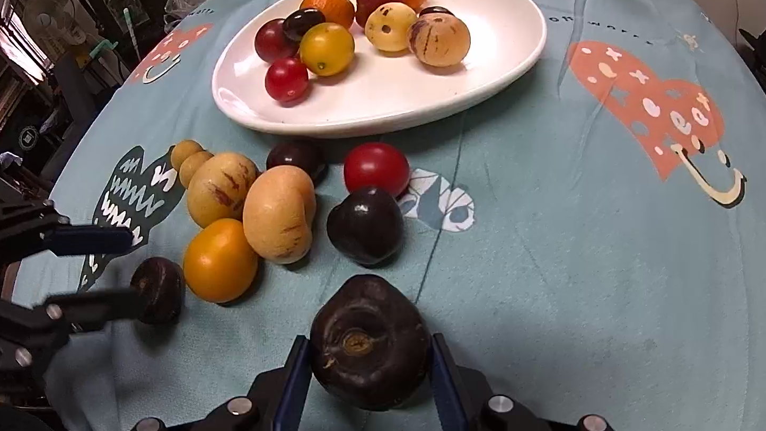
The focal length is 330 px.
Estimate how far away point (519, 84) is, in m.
0.17
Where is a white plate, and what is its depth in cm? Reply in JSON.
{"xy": [386, 93], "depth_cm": 18.6}
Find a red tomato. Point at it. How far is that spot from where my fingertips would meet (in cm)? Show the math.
Where the fingertips would meet: at (374, 351), depth ≈ 12.9 cm
Red tomato: at (380, 164), depth ≈ 14.4 cm
Ahead = object depth − fingertip depth = 14.4 − 12.9 = 1.5 cm
Right of the fingertips ≈ 0.3 cm
Down from the fingertips ≈ -8.0 cm
Distance = √(ahead² + right² + down²) = √(1.5² + 0.3² + (-8.0)²) = 8.1 cm
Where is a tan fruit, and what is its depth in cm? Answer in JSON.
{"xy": [218, 188], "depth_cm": 14.8}
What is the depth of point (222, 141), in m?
0.21
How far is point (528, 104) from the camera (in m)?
0.17
